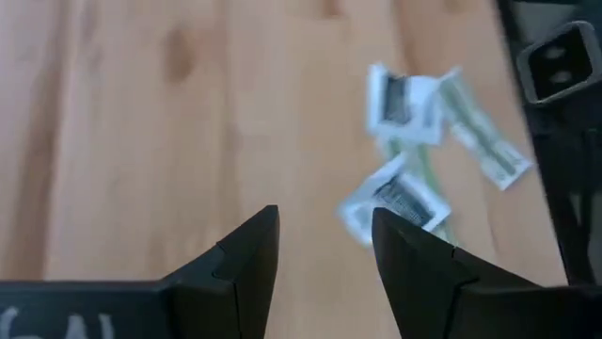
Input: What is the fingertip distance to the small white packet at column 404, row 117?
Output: Roughly 131 millimetres.
